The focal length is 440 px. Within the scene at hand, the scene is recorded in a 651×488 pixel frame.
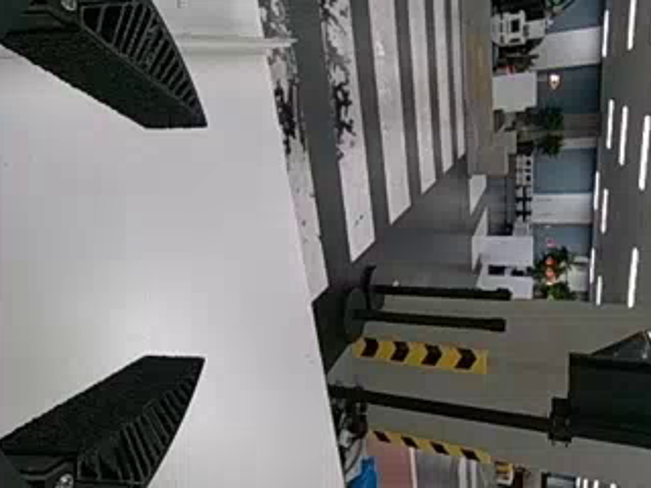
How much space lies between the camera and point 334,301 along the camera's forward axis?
2478 millimetres

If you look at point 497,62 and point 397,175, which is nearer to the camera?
point 397,175

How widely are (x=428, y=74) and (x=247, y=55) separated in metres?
4.054

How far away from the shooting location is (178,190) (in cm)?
43.4

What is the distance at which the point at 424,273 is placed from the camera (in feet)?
13.785

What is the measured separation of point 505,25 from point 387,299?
680.4cm

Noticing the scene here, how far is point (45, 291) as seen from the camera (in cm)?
33.0

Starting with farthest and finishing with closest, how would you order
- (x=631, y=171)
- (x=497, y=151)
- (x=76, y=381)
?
(x=631, y=171)
(x=497, y=151)
(x=76, y=381)

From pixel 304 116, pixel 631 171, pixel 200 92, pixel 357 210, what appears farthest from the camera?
pixel 631 171

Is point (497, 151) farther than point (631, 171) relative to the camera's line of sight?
No

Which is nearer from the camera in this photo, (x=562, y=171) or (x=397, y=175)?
(x=397, y=175)

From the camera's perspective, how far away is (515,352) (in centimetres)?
239.0

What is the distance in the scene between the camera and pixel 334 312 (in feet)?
8.140

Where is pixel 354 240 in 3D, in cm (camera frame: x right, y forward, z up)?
(18.7, 271.0, 1.9)

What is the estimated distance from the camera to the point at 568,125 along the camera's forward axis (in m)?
13.074

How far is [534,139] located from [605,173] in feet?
9.061

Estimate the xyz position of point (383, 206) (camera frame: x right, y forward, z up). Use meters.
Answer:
(0.421, 3.140, 0.270)

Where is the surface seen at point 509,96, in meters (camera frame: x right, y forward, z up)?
(3.401, 7.846, 2.727)

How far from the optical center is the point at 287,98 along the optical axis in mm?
1988

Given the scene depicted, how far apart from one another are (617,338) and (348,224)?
1658 mm

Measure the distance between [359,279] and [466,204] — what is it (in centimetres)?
413.3

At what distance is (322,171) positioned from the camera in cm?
230.8

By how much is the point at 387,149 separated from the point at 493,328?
5.059 ft
